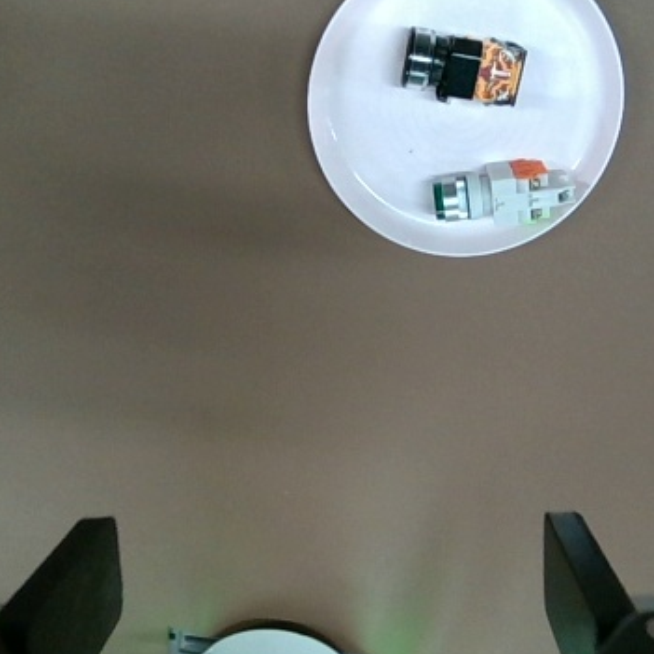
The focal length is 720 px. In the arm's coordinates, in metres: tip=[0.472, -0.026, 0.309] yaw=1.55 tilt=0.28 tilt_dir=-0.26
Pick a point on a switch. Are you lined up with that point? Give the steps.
Switch: pixel (464, 64)
Going straight down, the gripper lands at: (389, 174)
Offset right in the image ≈ 0.044 m
Offset up in the image ≈ 0.071 m
Image right, in the arm's axes = (cos(yaw), sin(yaw)) = (cos(1.55), sin(1.55)) = (0.021, 1.000)
Image up, in the arm's axes = (-sin(yaw), cos(yaw)) = (-1.000, 0.021)
Move = offset right × image right + offset up × image up = 0.044 × (0.021, 1.000) + 0.071 × (-1.000, 0.021) = (-0.070, 0.045) m
Target = tip + move = (0.472, -0.026) + (-0.070, 0.045) = (0.402, 0.019) m
Length of the move = √((-0.070)² + 0.045²) = 0.083 m
Lined up (within 0.02 m)? 0.083 ≥ 0.02, so no
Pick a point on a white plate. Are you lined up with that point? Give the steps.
White plate: pixel (403, 161)
Going straight down, the gripper lands at: (389, 174)
Offset right in the image ≈ 0.009 m
Offset up in the image ≈ 0.009 m
Image right, in the arm's axes = (cos(yaw), sin(yaw)) = (cos(1.55), sin(1.55)) = (0.021, 1.000)
Image up, in the arm's axes = (-sin(yaw), cos(yaw)) = (-1.000, 0.021)
Move = offset right × image right + offset up × image up = 0.009 × (0.021, 1.000) + 0.009 × (-1.000, 0.021) = (-0.009, 0.009) m
Target = tip + move = (0.472, -0.026) + (-0.009, 0.009) = (0.463, -0.017) m
Length of the move = √((-0.009)² + 0.009²) = 0.013 m
Lined up (within 0.02 m)? 0.013 < 0.02, so yes
